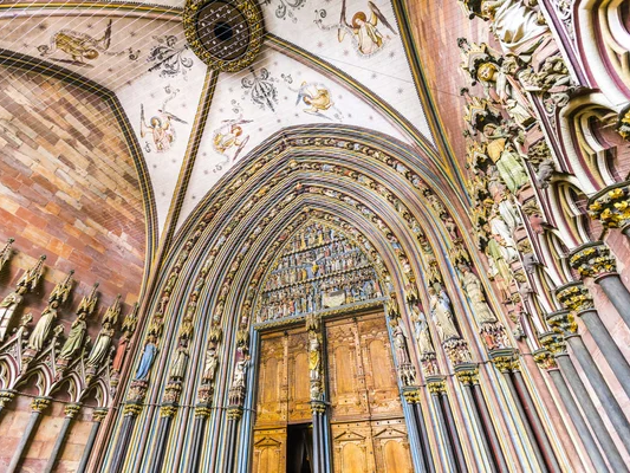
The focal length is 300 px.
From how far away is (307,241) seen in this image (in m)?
7.89

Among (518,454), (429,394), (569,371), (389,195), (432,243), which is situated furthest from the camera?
(389,195)

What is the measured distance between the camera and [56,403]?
4971 millimetres

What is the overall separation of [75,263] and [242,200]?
156 inches

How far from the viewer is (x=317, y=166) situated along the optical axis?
7.64 metres

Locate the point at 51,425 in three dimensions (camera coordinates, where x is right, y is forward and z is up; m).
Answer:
(-4.46, 4.83, -3.18)

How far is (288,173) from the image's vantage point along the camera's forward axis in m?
7.97

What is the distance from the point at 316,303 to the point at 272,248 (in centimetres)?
213

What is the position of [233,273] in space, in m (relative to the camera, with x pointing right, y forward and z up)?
(-2.13, 7.65, -0.97)

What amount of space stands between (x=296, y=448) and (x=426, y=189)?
19.2 ft

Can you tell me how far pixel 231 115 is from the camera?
24.1 ft

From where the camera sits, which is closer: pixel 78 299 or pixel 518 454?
pixel 518 454

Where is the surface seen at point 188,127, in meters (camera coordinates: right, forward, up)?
(-3.17, 7.29, 2.73)

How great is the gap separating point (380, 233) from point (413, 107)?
102 inches

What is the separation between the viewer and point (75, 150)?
6.41 m

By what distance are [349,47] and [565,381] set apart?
6265 millimetres

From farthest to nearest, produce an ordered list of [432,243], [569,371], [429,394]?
[432,243], [429,394], [569,371]

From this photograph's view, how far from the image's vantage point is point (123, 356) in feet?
20.0

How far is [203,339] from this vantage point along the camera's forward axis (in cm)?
663

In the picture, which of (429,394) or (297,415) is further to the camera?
(297,415)

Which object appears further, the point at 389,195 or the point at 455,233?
the point at 389,195

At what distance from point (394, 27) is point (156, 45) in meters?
4.91

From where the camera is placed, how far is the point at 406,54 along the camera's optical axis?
5498 mm
